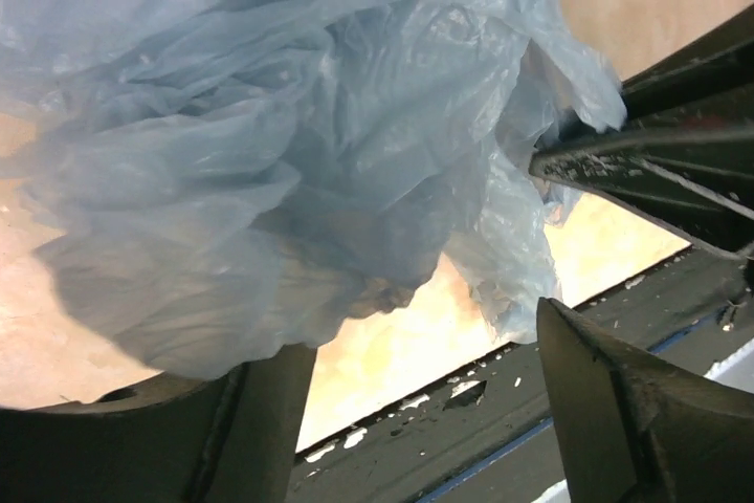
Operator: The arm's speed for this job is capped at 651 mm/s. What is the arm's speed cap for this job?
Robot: 651 mm/s
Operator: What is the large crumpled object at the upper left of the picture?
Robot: It is a thin, bluish-grey plastic bag.
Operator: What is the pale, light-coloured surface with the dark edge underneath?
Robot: Under the crumpled plastic bag
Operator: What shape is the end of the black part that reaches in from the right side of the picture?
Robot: Tapered to a point
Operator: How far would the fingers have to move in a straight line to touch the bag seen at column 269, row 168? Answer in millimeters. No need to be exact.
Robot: about 69 millimetres
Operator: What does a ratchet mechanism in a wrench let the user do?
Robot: It lets the user keep turning a fastener one way by swinging the handle back and forth without removing the wrench.
